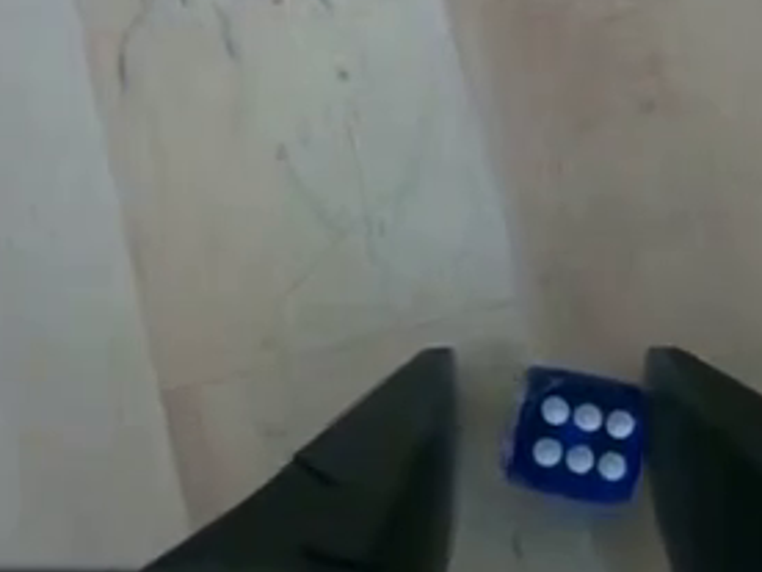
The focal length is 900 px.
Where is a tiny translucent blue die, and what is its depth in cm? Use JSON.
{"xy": [572, 449], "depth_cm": 10.4}
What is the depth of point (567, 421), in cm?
10.5
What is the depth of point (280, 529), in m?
0.063
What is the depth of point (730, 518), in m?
0.079
